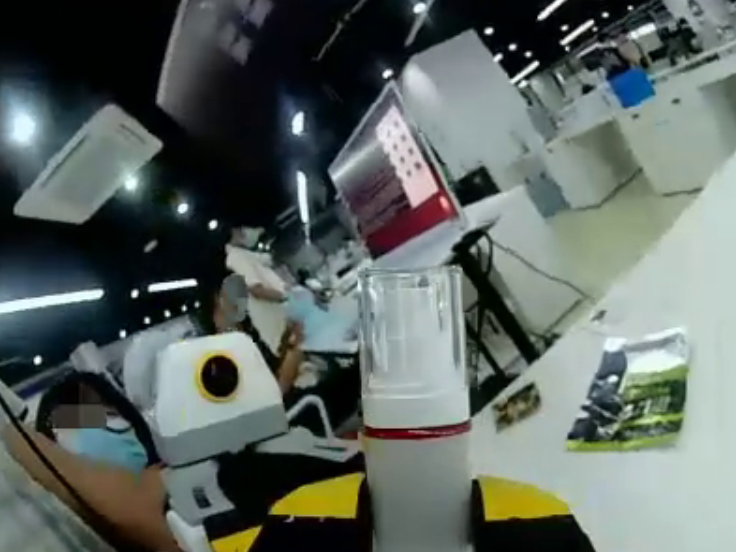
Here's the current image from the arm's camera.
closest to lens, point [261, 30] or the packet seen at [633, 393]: packet seen at [633, 393]
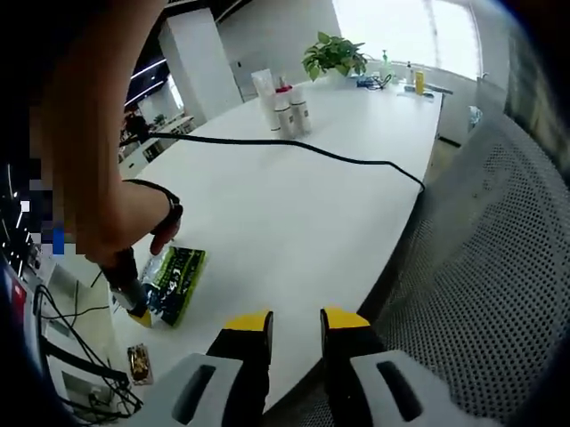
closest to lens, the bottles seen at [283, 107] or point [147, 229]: point [147, 229]
